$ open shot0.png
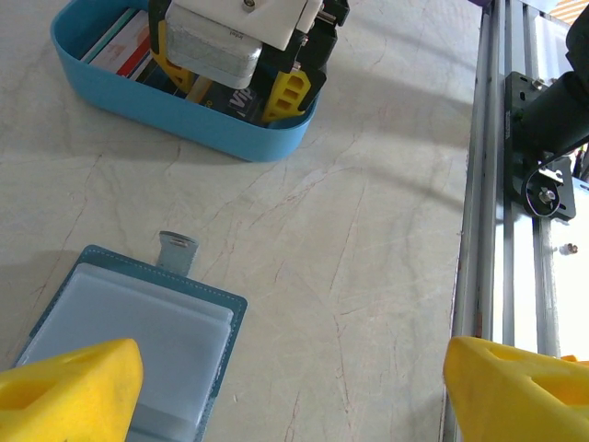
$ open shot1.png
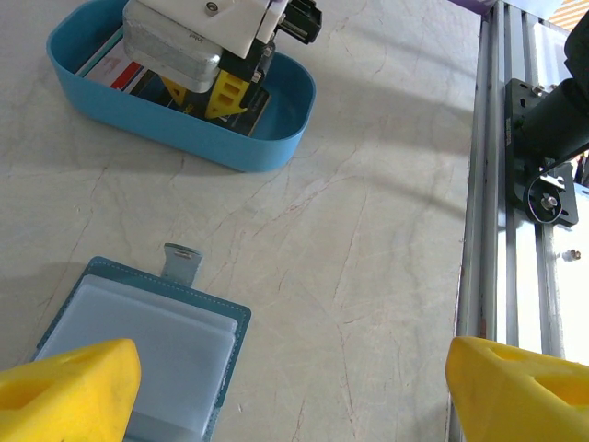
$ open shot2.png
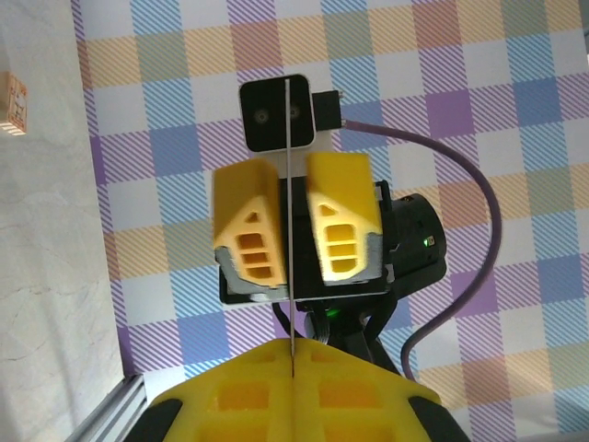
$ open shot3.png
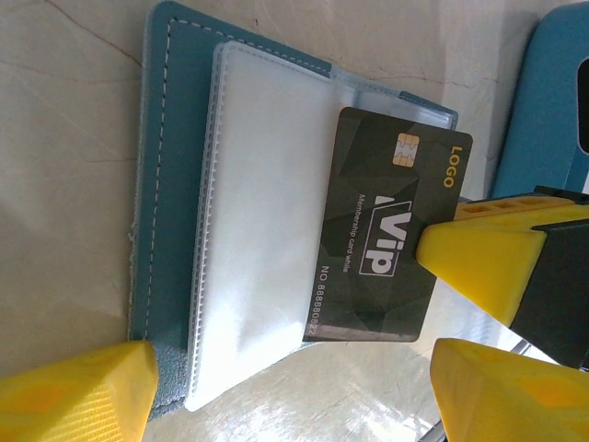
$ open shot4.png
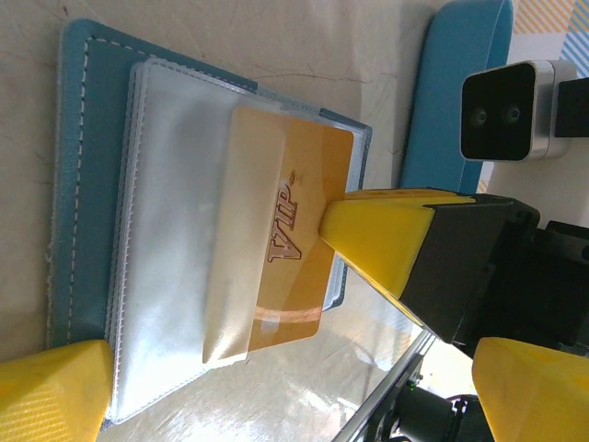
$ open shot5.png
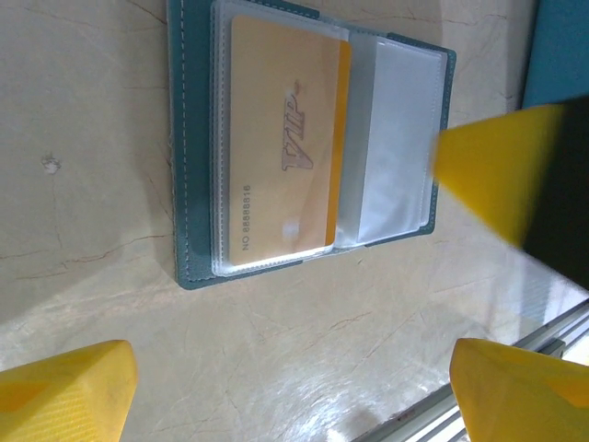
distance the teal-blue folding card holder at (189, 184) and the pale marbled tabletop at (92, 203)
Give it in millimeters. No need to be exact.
30 mm

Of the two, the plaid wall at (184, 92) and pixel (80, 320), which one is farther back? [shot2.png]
The plaid wall at (184, 92)

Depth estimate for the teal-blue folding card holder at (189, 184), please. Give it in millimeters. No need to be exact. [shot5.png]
124 mm

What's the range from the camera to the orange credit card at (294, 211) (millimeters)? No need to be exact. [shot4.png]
130 mm

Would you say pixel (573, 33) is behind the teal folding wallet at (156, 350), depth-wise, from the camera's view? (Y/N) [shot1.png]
Y

